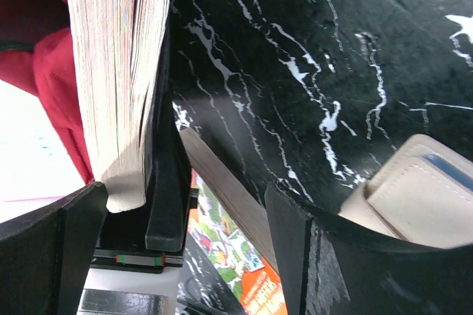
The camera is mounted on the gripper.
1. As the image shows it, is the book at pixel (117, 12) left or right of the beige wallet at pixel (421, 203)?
Left.
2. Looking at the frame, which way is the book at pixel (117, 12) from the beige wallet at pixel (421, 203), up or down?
Up.
